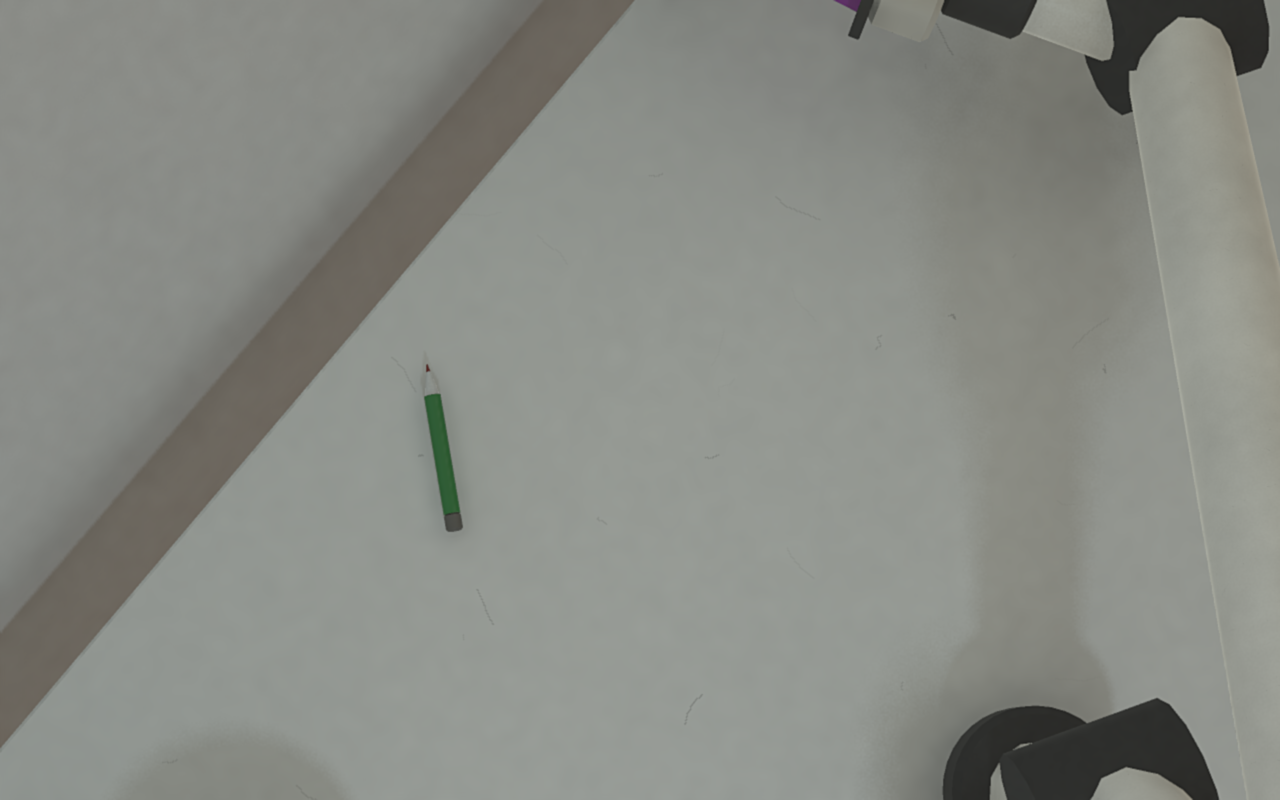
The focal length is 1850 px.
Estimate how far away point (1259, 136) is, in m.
0.993
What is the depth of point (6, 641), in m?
0.990
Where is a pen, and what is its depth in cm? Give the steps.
Pixel: (442, 455)
Edges: (427, 364), (454, 531)
Size in the image = sqrt((454 - 427)**2 + (531 - 364)**2) = 169 px
Actual size ~ 8.8 cm
Depth = focal length * actual size / size in the image = 1850 * 8.8 / 169 = 96.3 cm
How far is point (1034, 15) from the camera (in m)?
0.906
